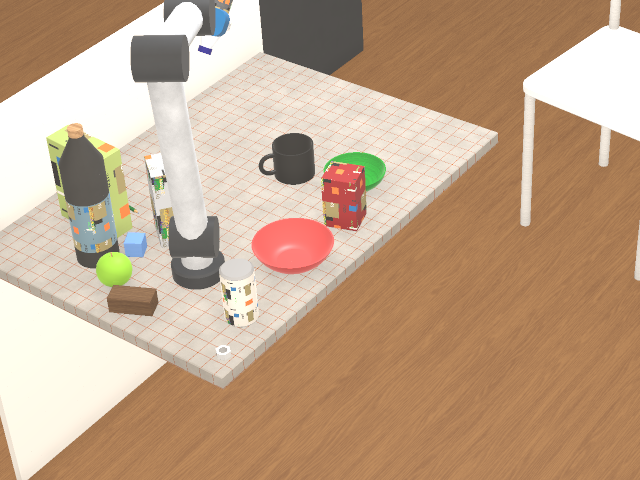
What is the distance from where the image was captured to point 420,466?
339.5cm

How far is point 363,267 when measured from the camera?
3998 millimetres

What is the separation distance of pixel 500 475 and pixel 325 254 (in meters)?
0.79

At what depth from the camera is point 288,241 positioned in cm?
297.1

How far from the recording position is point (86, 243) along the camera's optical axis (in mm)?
2915

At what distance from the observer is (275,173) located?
10.357 feet

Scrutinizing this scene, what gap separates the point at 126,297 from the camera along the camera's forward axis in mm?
2814

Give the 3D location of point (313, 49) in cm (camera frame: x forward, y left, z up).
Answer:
(468.3, 2.1, 61.1)

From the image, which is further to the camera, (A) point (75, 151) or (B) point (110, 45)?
(B) point (110, 45)

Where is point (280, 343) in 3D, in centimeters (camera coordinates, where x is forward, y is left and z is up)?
(376.6, 10.2, -26.7)

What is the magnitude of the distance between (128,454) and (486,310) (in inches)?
39.85

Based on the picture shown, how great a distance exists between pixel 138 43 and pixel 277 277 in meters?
0.62

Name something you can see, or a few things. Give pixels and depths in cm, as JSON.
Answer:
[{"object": "bottle", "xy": [87, 198], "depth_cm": 284.8}, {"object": "bowl", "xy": [292, 245], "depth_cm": 296.9}]

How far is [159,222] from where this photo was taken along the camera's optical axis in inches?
116.39

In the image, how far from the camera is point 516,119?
4.55 metres

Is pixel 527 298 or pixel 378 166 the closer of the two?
pixel 378 166

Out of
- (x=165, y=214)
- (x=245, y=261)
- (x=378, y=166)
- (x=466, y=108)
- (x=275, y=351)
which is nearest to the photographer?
(x=245, y=261)

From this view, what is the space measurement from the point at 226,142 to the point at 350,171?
0.44 meters
